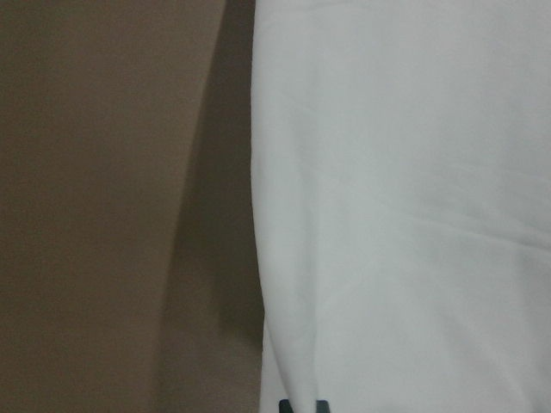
Operator: What's the 3D distance the spot at pixel (113, 22) to the spot at pixel (182, 141)?
[1] 0.015 meters
[2] 0.062 meters
[3] 0.125 meters
[4] 0.031 meters
Robot: [2] 0.062 meters
Operator: Estimate the camera's range to the spot at pixel (144, 193).
[1] 0.406 meters
[2] 0.188 meters
Robot: [2] 0.188 meters
Operator: Tell me the distance between the camera and the spot at pixel (113, 22).
[1] 0.331 meters
[2] 0.184 meters
Robot: [2] 0.184 meters
Operator: Could you check if the spot at pixel (377, 225) is closer to the camera than 0.33 meters?
[1] No
[2] Yes
Robot: [2] Yes
Operator: depth of the spot at pixel (131, 153)
[1] 0.366 meters
[2] 0.186 meters
[3] 0.133 meters
[4] 0.261 meters
Robot: [2] 0.186 meters
Operator: How distant is the spot at pixel (144, 193) from the spot at pixel (131, 153)?
Robot: 0.019 meters
Operator: Is the spot at pixel (182, 141) more distant from the camera than 0.26 meters?
[1] No
[2] Yes
Robot: [1] No
